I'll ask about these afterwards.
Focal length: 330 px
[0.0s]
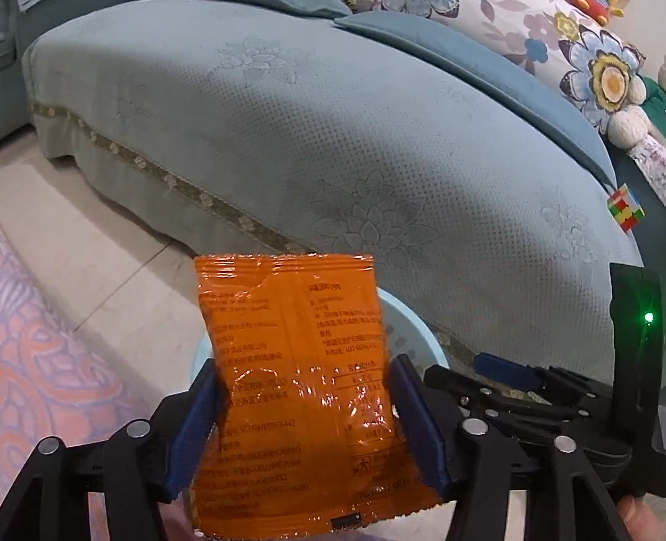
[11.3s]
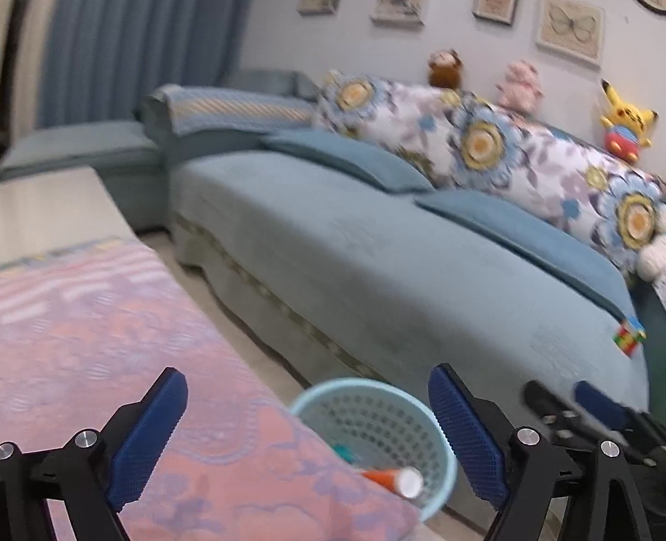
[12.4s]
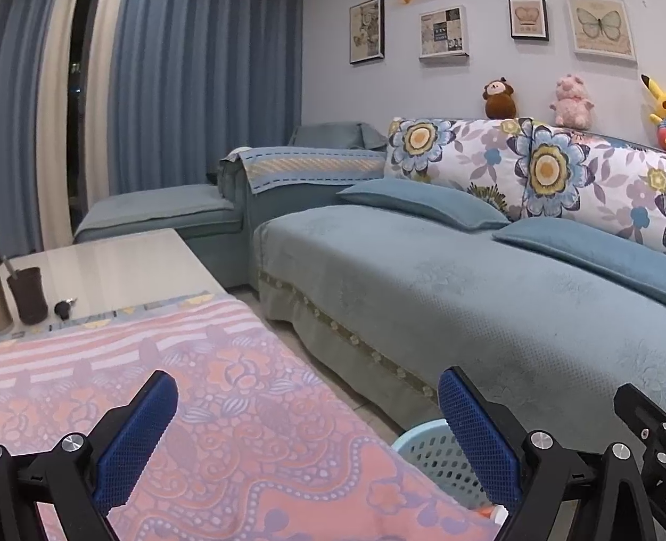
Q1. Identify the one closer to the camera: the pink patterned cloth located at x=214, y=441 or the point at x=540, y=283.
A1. The pink patterned cloth located at x=214, y=441

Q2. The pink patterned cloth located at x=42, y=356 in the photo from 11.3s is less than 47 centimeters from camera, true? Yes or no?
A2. Yes

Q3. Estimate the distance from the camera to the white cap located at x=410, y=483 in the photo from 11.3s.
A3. 43.7 centimeters

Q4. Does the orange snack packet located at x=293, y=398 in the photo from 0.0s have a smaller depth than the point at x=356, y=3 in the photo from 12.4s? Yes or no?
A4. Yes

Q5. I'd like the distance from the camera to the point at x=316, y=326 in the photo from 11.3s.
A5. 70.8 centimeters

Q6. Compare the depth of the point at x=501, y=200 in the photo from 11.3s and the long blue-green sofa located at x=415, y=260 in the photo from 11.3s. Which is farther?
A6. The point at x=501, y=200 in the photo from 11.3s

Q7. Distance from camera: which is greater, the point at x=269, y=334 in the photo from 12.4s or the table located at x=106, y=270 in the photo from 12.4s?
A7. The table located at x=106, y=270 in the photo from 12.4s

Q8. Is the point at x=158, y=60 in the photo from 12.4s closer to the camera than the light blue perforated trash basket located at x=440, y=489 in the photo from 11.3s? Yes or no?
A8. No

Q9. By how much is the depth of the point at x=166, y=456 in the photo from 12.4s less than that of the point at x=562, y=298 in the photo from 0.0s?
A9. 8.3 centimeters

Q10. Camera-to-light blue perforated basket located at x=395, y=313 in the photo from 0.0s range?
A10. 38.7 centimeters

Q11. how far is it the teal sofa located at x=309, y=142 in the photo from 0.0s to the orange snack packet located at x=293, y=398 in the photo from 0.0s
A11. 30.6 centimeters

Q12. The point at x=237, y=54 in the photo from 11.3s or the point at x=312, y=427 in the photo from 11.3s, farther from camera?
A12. The point at x=237, y=54 in the photo from 11.3s

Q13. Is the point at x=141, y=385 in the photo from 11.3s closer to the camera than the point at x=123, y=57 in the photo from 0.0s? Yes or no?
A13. Yes

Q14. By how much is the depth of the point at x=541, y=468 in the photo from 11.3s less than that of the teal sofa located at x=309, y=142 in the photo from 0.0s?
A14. 28.9 centimeters

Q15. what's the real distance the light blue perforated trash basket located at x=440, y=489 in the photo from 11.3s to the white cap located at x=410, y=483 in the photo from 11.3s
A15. 7.2 centimeters

